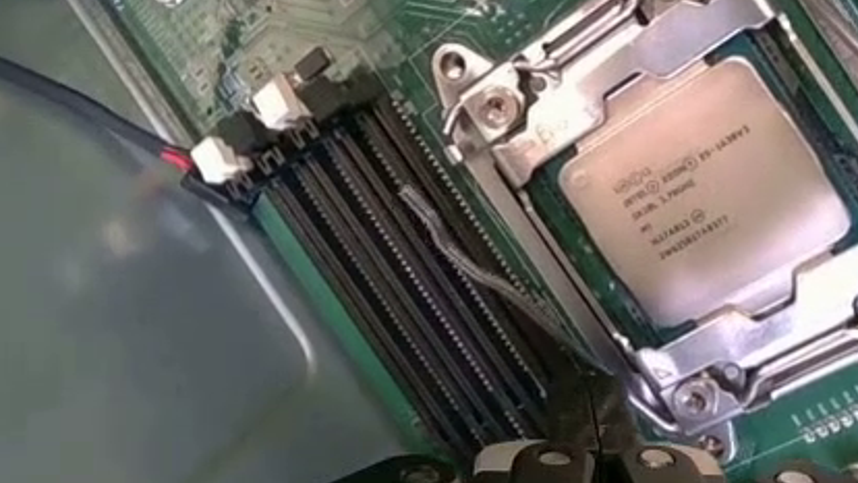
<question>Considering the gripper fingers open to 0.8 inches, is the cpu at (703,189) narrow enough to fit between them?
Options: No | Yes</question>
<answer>No</answer>
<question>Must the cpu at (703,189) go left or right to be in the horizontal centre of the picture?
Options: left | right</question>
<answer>left</answer>
